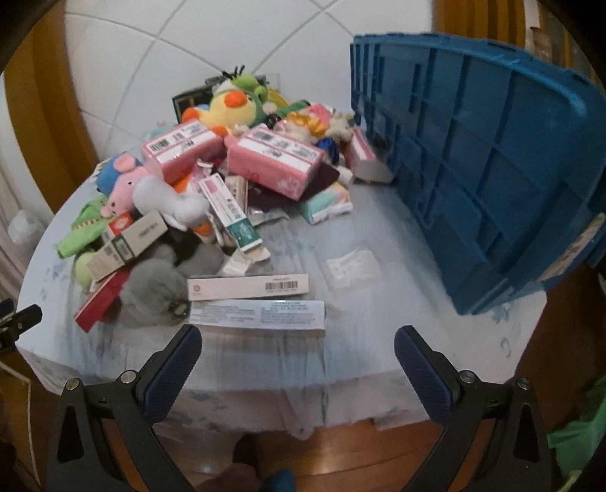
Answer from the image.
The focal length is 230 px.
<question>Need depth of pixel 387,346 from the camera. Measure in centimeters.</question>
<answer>The distance from the camera to pixel 387,346 is 24 cm.</answer>
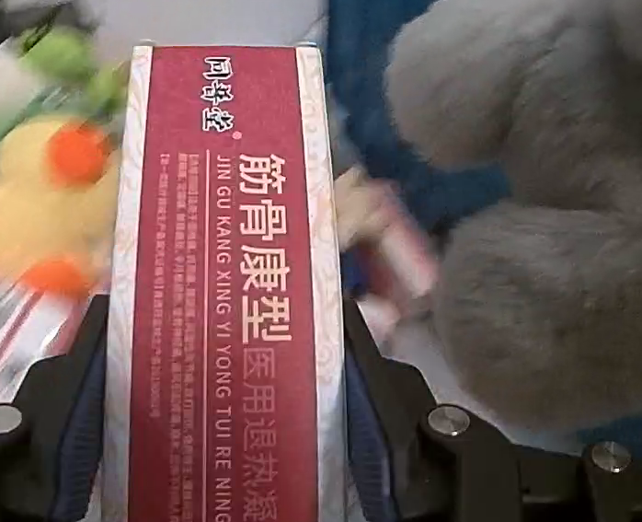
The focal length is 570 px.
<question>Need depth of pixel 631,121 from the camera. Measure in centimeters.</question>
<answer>The distance from the camera to pixel 631,121 is 10 cm.</answer>
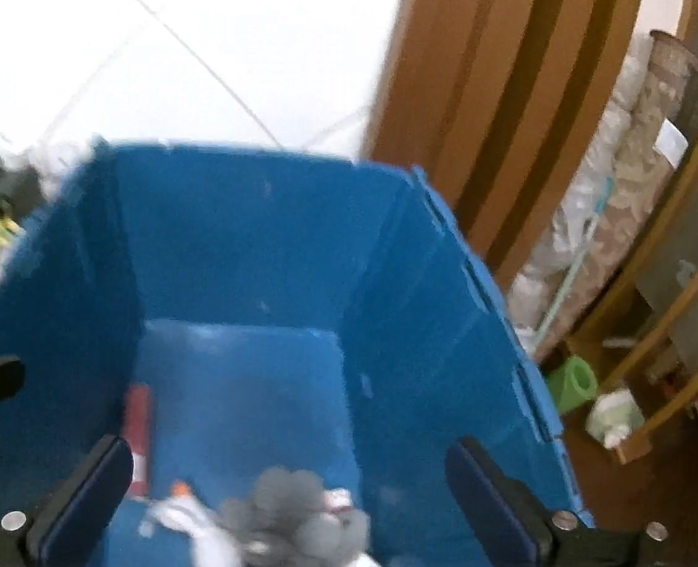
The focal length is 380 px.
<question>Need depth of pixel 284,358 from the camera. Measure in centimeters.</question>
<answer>The distance from the camera to pixel 284,358 is 58 cm.</answer>
